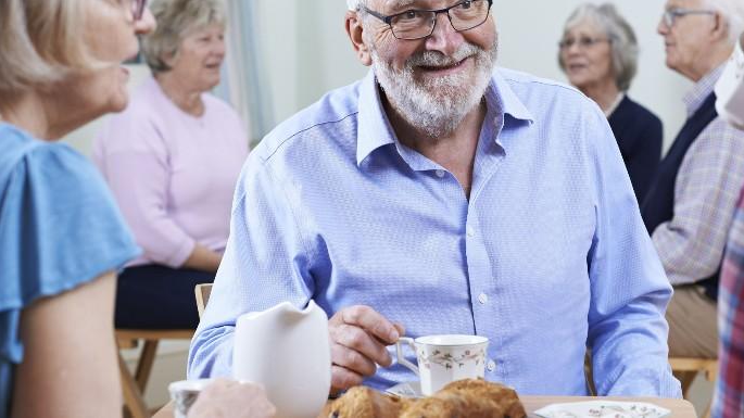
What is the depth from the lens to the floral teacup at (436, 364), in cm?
147.2
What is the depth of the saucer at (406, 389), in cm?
160.4
